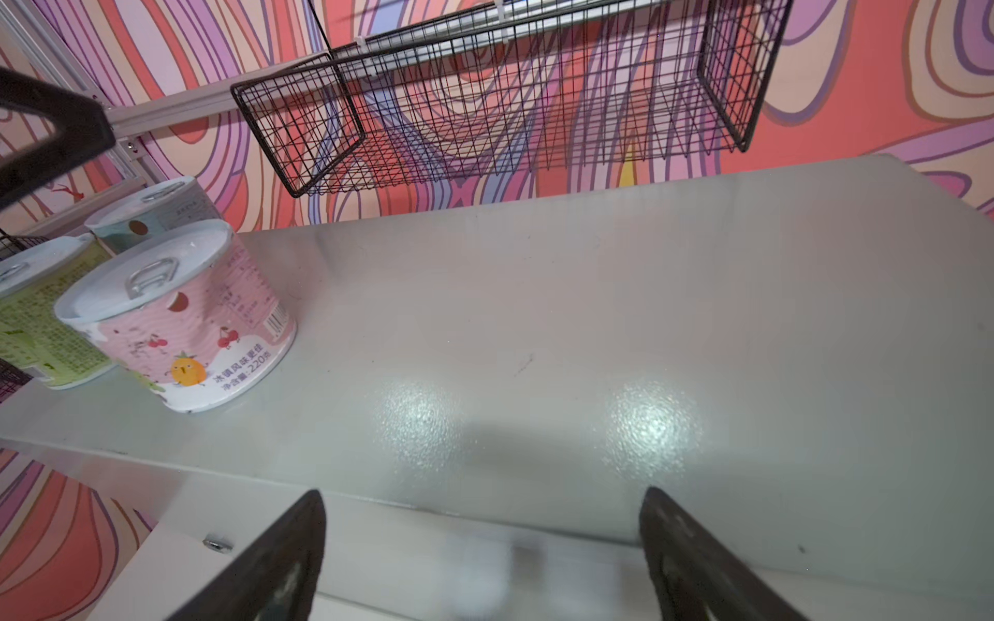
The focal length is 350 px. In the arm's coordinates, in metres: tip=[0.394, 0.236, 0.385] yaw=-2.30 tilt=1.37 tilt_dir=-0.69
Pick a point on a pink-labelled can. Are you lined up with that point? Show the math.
Pink-labelled can: pixel (181, 309)
Going straight down, the gripper lands at: (489, 541)
Gap right in the image ~ -0.123 m
Gap up in the image ~ 0.079 m
Image right, in the arm's axes = (cos(yaw), sin(yaw)) = (cos(-2.30), sin(-2.30)) = (-0.666, -0.746)
Image up, in the arm's axes = (-sin(yaw), cos(yaw)) = (0.746, -0.666)
Move = gap right * image right + gap up * image up = -0.123 * (-0.666, -0.746) + 0.079 * (0.746, -0.666) = (0.141, 0.039) m
New position = tip + move = (0.394, 0.236) + (0.141, 0.039) = (0.535, 0.275) m
Length of the move = sqrt(0.141**2 + 0.039**2) = 0.146 m
Lined up (within 0.02 m)? 0.146 >= 0.02, so no
